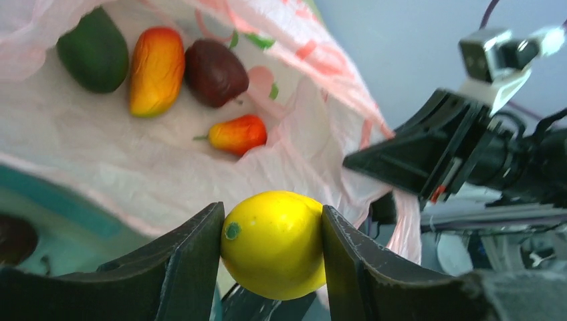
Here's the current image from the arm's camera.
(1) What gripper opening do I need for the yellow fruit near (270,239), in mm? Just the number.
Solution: 45
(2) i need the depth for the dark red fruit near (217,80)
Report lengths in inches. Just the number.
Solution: 13.7
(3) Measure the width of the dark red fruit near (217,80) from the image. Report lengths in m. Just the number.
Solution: 0.071
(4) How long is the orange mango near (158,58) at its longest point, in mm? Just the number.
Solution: 102
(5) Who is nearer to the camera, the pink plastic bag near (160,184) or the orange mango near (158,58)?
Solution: pink plastic bag
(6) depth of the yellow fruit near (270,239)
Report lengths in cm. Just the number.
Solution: 12.0
